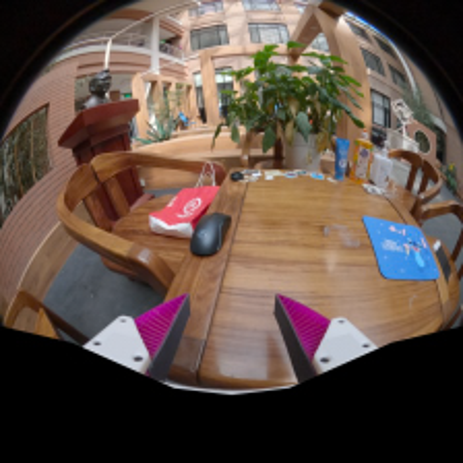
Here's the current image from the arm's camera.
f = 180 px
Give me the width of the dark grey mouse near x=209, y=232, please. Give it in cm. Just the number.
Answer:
6.0
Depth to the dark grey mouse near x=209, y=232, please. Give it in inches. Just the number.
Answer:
13.4
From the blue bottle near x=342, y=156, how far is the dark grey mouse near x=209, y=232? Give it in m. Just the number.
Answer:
0.542
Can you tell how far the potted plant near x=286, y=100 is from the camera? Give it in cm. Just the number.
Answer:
74.7
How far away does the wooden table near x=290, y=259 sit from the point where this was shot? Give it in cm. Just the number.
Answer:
30.8
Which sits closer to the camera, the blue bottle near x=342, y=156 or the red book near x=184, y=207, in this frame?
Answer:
blue bottle
